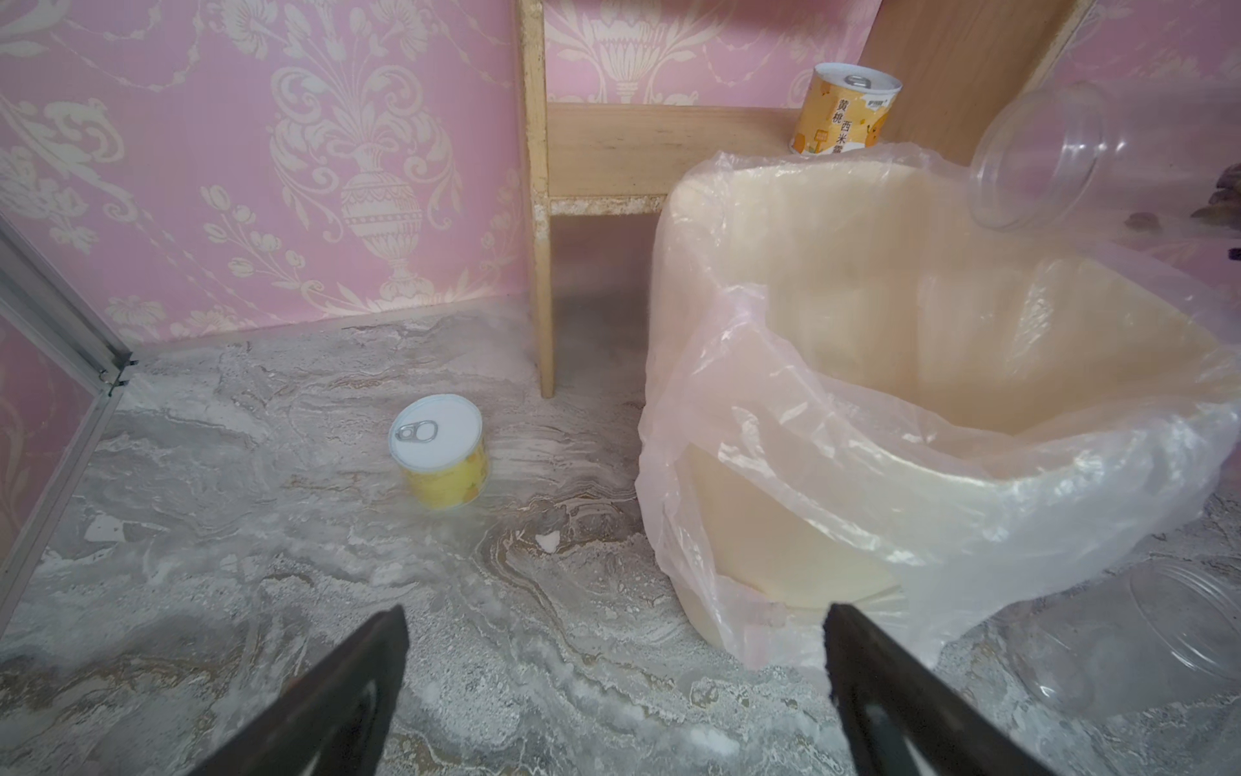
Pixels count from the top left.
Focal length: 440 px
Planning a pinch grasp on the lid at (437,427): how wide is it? Probably around 7.4 cm.
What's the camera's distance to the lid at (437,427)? 36.9 cm or so.
